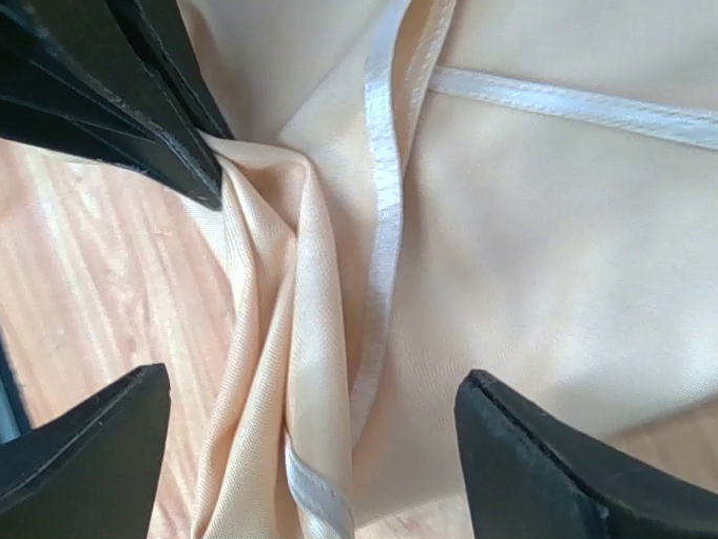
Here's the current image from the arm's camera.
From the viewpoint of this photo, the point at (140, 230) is 25.8 centimetres away.
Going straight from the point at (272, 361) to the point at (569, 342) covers 8.2 centimetres.
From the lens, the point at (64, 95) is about 17.6 centimetres away.
